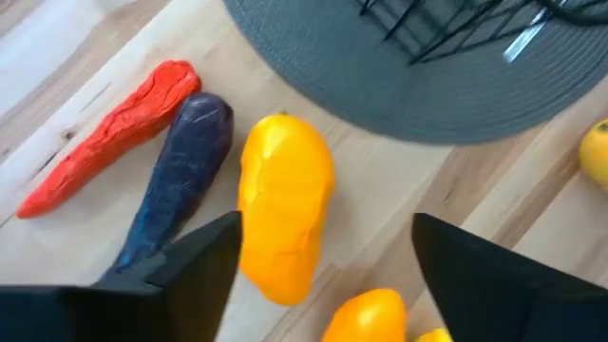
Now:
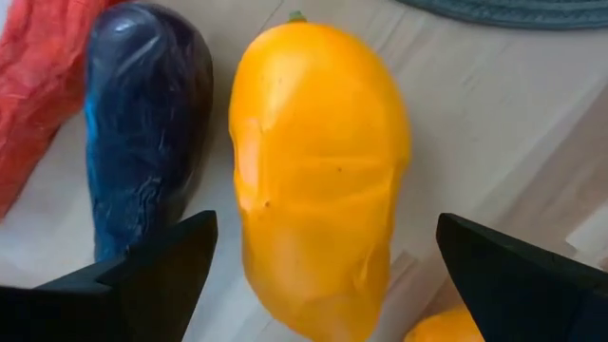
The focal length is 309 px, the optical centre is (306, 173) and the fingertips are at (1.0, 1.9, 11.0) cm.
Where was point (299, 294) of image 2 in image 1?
[267, 249]
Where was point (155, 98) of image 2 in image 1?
[208, 138]
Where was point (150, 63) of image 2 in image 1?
[211, 120]
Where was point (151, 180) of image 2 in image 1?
[190, 181]
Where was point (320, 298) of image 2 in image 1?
[281, 255]
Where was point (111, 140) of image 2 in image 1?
[176, 156]
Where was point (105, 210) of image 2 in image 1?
[156, 195]
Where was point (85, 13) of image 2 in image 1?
[179, 93]
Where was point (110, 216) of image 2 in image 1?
[159, 199]
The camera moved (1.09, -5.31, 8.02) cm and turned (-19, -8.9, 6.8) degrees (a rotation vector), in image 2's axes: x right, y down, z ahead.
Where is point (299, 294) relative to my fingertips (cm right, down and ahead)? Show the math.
In image 1: (267, 249)
Lens distortion: small
With the camera's turn undone = (267, 249) rotated by (19, 8.9, -6.8) degrees = (319, 146)
Disparity in y = 146 - 294 = -148 px
Pixels from centre = 146 - 173 = -27 px
Depth = (focal length * move down - pixels from centre * move ahead) / disparity = (309 * (-5.31) - (-27) * 8.02) / (-148) = (-1640.79 - (-216.54)) / (-148) = -1424.25 / (-148) = 9.6 cm
Right of the camera = (x - centre x) * depth / focal length = (299 - 306) * 9.6 / 309 = -0.2 cm
Down from the camera = (y - centre y) * depth / focal length = (294 - 173) * 9.6 / 309 = 3.8 cm
Offset = (right, down, depth) - fingertips = (-0.2, 3.8, 9.6) - (1.0, 1.9, 11.0) = (-1.2, 1.9, -1.4) cm
Would the fingertips close on that exact spot? maybe
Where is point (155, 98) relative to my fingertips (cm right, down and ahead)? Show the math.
In image 1: (208, 138)
Lens distortion: small
With the camera's turn undone = (208, 138) rotated by (19, 8.9, -6.8) degrees = (243, 40)
Disparity in x = 243 - 155 = 88 px
Pixels from centre = 243 - 306 = -63 px
Depth = (focal length * move right - pixels from centre * move ahead) / disparity = (309 * 1.09 - (-63) * 8.02) / 88 = (336.81 - (-505.26)) / 88 = 842.07 / 88 = 9.6 cm
Right of the camera = (x - centre x) * depth / focal length = (155 - 306) * 9.6 / 309 = -4.7 cm
Down from the camera = (y - centre y) * depth / focal length = (98 - 173) * 9.6 / 309 = -2.3 cm
Offset = (right, down, depth) - fingertips = (-4.7, -2.3, 9.6) - (1.0, 1.9, 11.0) = (-5.7, -4.2, -1.4) cm
Would the fingertips close on that exact spot? no
